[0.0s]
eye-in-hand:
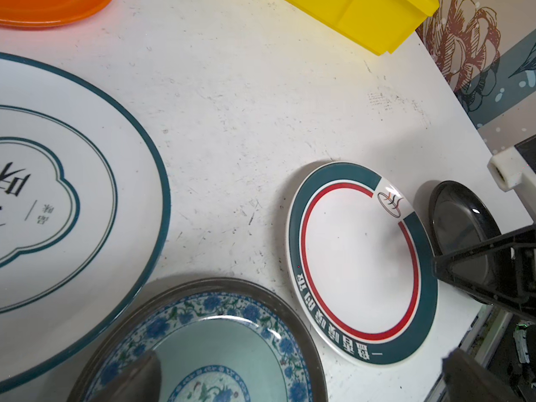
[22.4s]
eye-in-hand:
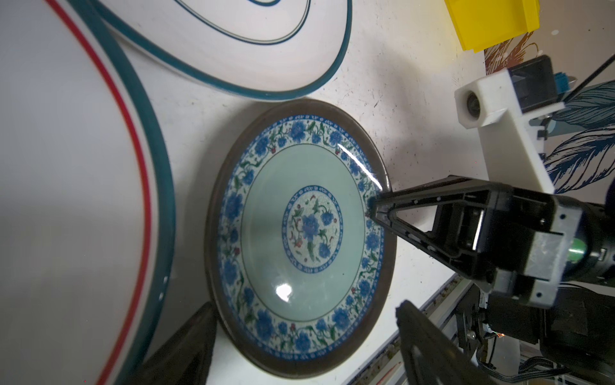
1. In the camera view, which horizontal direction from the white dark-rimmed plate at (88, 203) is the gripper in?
right
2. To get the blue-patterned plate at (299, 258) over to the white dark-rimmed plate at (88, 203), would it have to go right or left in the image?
left
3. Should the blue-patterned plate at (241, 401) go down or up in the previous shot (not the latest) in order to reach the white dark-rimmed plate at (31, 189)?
up
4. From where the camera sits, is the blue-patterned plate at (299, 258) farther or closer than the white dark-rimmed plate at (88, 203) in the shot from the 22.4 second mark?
farther
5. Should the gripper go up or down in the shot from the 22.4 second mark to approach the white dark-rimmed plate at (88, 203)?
up
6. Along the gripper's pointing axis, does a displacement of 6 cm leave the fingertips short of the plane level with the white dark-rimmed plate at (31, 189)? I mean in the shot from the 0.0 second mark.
Yes
